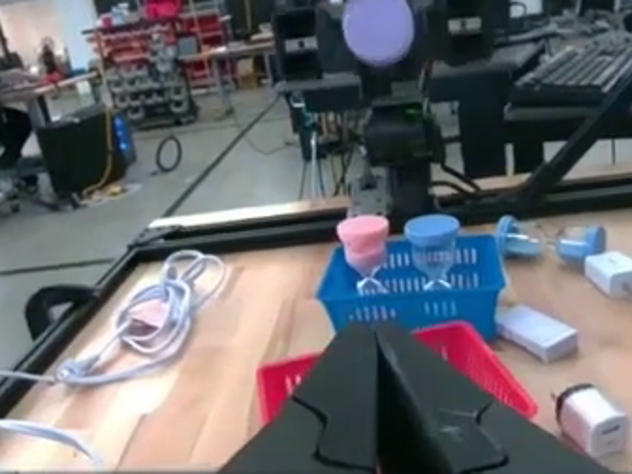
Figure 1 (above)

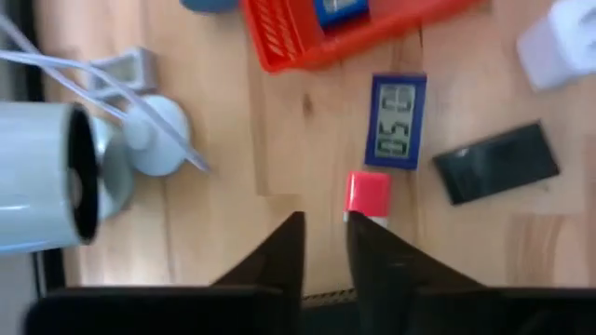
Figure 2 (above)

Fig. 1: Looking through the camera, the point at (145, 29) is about 486 cm away.
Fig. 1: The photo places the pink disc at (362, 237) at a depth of 50 cm.
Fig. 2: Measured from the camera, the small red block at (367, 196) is 19 cm away.
